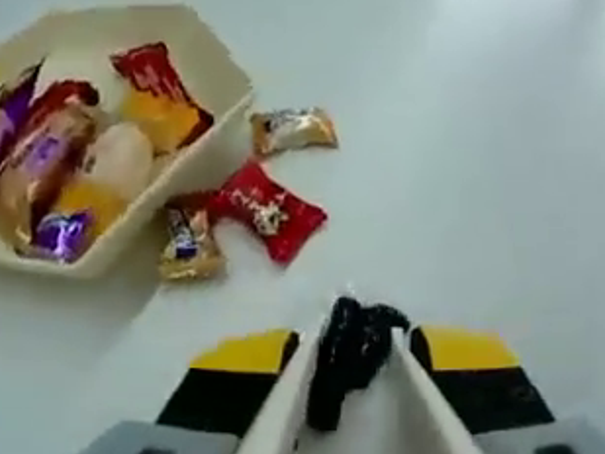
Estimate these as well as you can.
What's the distance to the point at (x=42, y=298) from the camera position? Use a full sentence.
The distance between the lens and the point at (x=42, y=298) is 147 millimeters.

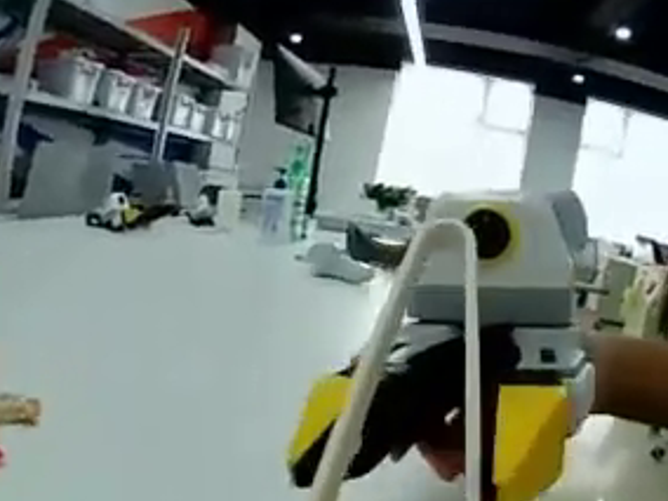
What's the distance to the point at (x=401, y=495) from the camera position? Use a full sentence.
The distance between the lens and the point at (x=401, y=495) is 235 millimeters.

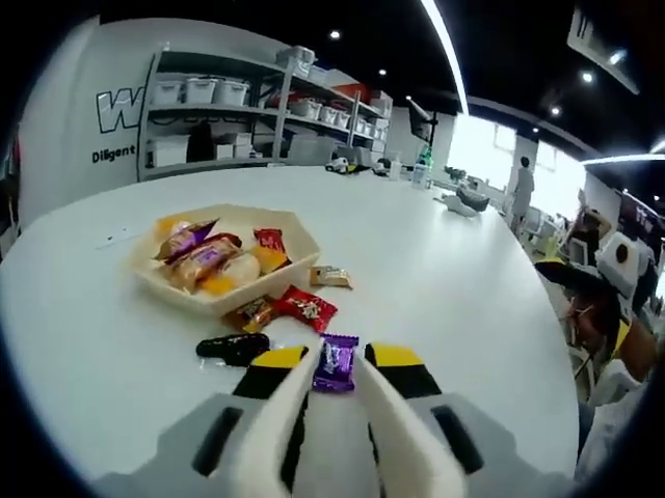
What's the distance to the point at (x=428, y=177) from the camera position? Use a full sentence.
The distance between the lens and the point at (x=428, y=177) is 1134 millimeters.

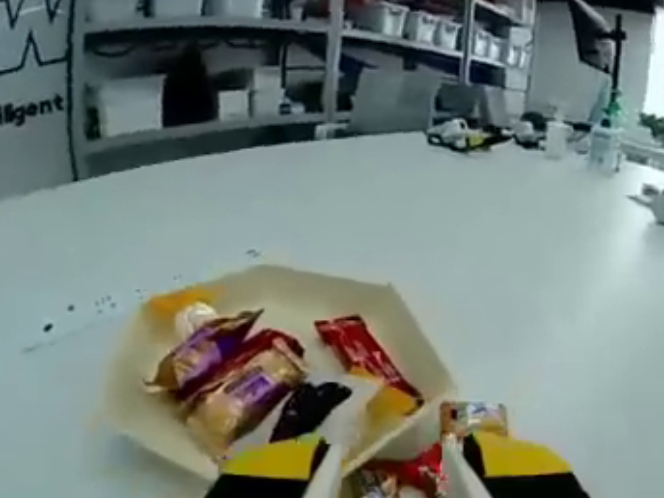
What's the distance to the point at (x=653, y=43) from the camera position? Use a full sentence.
The distance between the lens and the point at (x=653, y=43) is 3471 millimeters.

